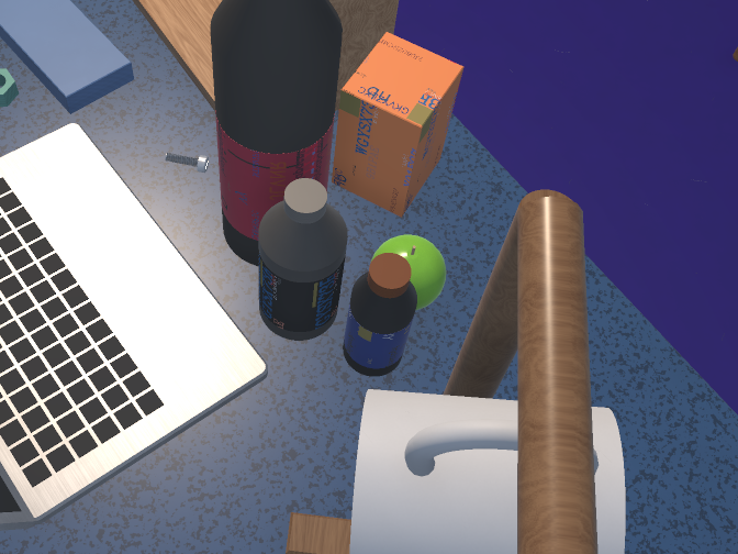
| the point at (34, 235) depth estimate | 77 cm |
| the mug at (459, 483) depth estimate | 33 cm |
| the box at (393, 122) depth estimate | 74 cm |
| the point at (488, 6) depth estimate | 187 cm |
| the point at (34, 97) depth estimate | 87 cm |
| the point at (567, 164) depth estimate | 168 cm |
